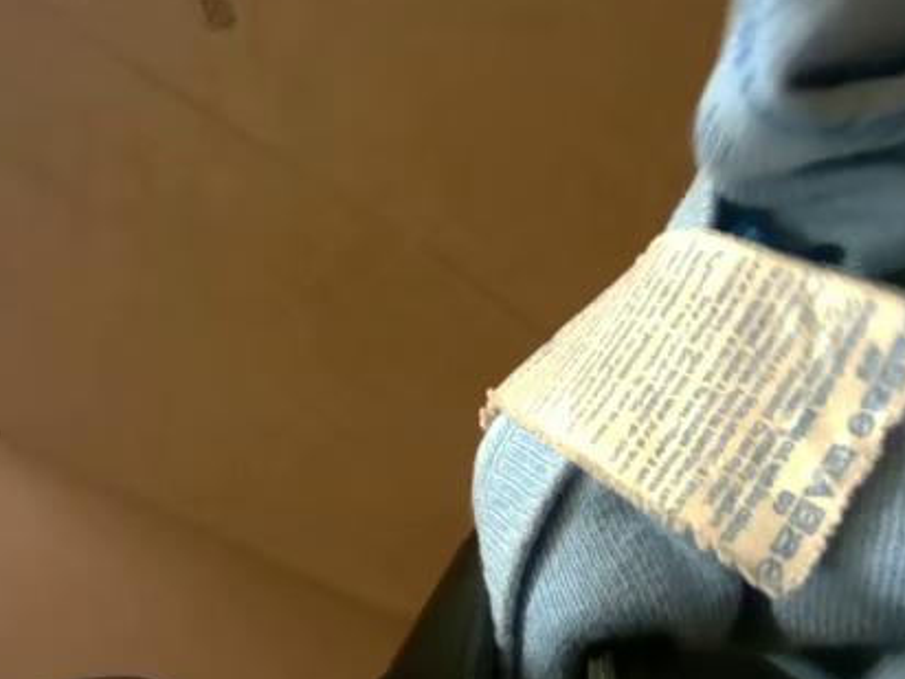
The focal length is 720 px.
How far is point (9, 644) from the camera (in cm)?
86.5
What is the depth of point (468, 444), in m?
0.435
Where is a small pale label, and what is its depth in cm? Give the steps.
Position in the image: (723, 387)
Endpoints: (637, 503), (796, 260)
Span in the image = sqrt((796 - 637)**2 + (503 - 260)**2) = 290 px
True span ~ 3.1 cm
Distance = focal length * true span / span in the image = 720 * 3.1 / 290 = 7.7 cm
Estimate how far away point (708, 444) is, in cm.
7.1
